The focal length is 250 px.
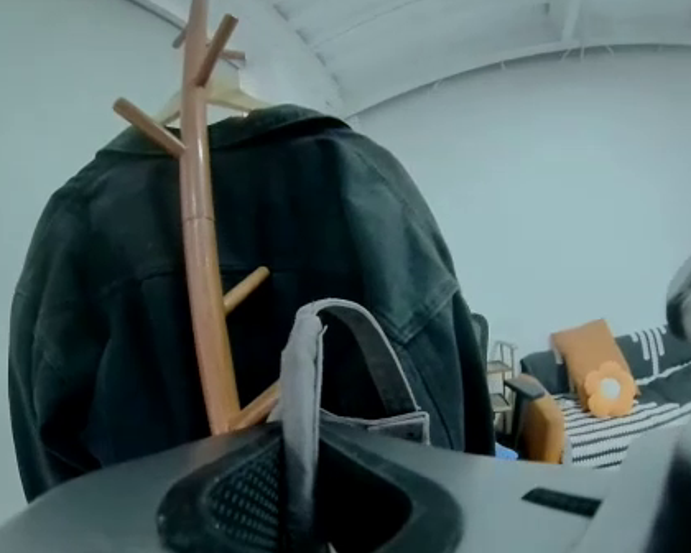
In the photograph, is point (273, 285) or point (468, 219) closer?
point (273, 285)

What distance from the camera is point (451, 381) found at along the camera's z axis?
0.198m

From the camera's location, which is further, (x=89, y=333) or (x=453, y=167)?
(x=453, y=167)

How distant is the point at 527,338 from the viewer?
158.6cm

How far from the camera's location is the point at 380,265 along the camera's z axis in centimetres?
21.5

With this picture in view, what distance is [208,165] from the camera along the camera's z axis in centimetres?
22.9

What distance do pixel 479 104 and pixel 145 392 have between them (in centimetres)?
254.7

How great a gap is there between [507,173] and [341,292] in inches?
80.62

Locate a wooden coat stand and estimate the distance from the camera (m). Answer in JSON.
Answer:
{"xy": [203, 236], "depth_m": 0.206}

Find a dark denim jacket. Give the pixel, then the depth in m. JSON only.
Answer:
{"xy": [339, 252], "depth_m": 0.244}

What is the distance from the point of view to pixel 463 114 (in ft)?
5.929

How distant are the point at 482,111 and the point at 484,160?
44.4 centimetres

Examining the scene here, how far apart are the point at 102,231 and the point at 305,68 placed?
198.9 cm

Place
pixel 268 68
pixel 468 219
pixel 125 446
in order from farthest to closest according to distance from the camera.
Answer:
pixel 468 219 → pixel 268 68 → pixel 125 446

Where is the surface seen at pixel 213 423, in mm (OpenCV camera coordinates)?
(-112, 129, 174)

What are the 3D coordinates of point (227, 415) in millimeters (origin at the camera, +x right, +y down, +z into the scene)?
(-98, 120, 177)

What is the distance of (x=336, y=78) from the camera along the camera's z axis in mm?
1898

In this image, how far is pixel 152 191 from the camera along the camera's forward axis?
21.6 cm

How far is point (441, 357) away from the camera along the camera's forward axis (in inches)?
7.89
